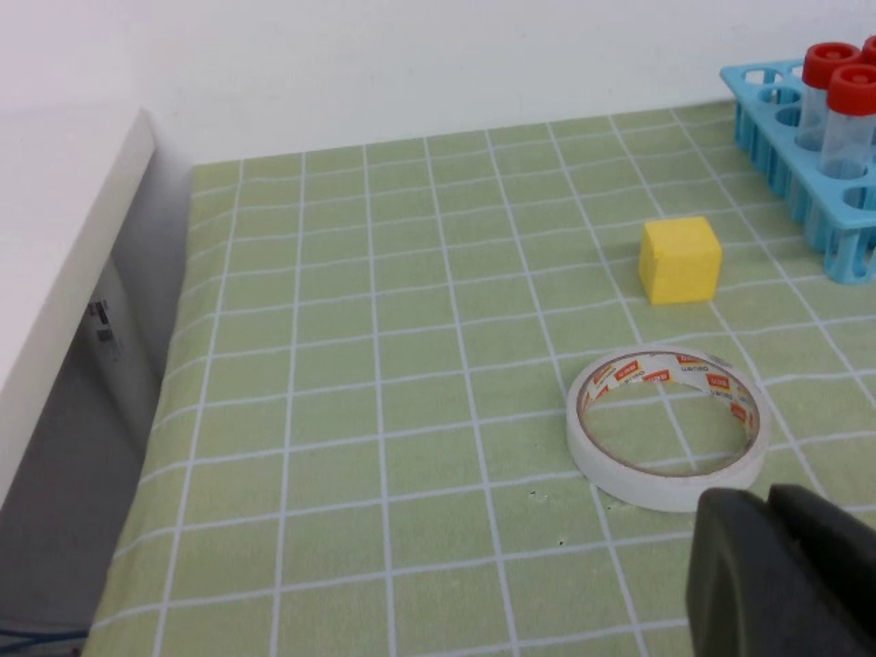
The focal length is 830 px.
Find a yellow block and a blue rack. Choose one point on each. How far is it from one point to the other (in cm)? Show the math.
Yellow block: at (680, 259), depth ≈ 48.9 cm
Blue rack: at (845, 237), depth ≈ 48.8 cm
Gap across the image ≈ 9.5 cm
Depth gap = 48.9 - 48.8 = 0.1 cm
Distance = sqrt(gap across the image^2 + depth gap^2) = sqrt(9.5^2 + 0.1^2) = 9.5 cm
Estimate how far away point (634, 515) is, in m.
0.392
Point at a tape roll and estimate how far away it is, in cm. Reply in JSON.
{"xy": [667, 429], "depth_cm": 43.1}
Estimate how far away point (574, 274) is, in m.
0.546
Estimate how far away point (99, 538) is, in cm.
84.5
